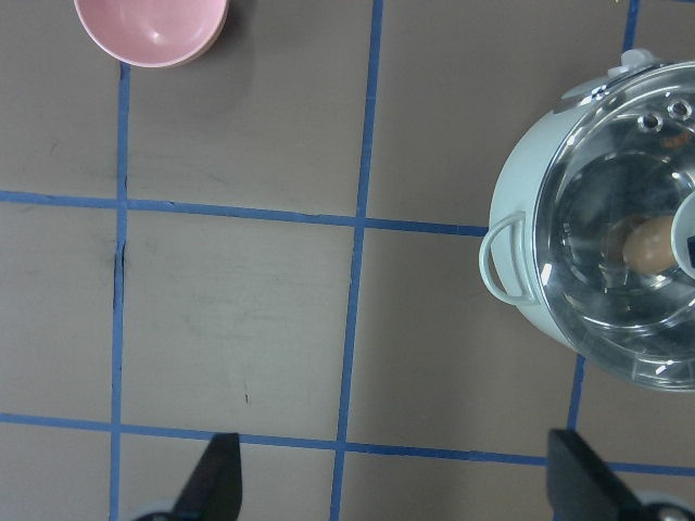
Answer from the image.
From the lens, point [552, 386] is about 20.8 inches away.
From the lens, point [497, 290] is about 15.5 inches away.
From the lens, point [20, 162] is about 20.0 inches away.
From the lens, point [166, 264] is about 20.4 inches away.
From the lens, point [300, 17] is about 19.2 inches away.
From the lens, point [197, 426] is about 21.3 inches away.
